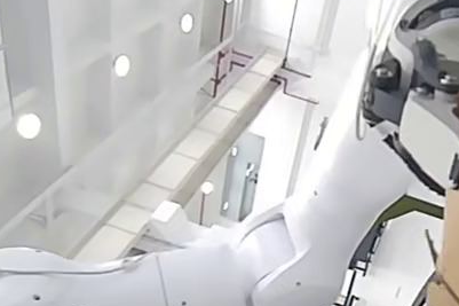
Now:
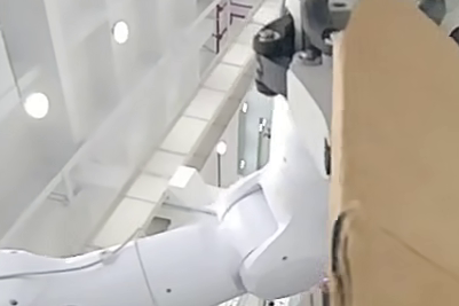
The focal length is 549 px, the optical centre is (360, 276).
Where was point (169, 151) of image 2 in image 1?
[155, 185]
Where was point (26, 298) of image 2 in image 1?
[49, 295]
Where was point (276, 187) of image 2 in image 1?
[300, 217]
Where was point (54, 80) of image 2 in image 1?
[49, 104]
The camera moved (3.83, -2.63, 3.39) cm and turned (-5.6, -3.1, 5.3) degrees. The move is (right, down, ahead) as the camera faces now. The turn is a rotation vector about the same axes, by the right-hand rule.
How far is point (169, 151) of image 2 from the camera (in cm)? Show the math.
In image 1: (155, 185)
Lens distortion: small
With the camera's turn undone = (155, 185) rotated by (5.6, 3.1, -5.3) degrees = (175, 149)
Disparity in x = 175 - 169 = 6 px, too small to triangulate
Estimated depth ≈ 603.5 cm
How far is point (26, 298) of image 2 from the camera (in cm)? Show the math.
In image 1: (49, 295)
Lens distortion: too large to triangulate
Estimated depth ≈ 47.1 cm
